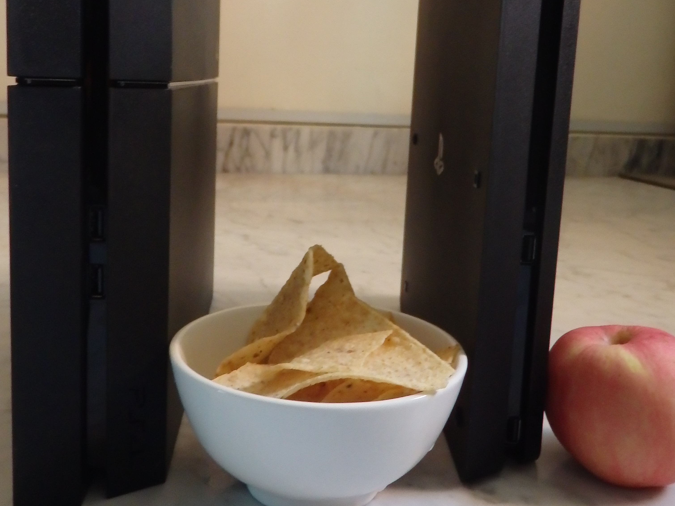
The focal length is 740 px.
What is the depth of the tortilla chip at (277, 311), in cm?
32.5
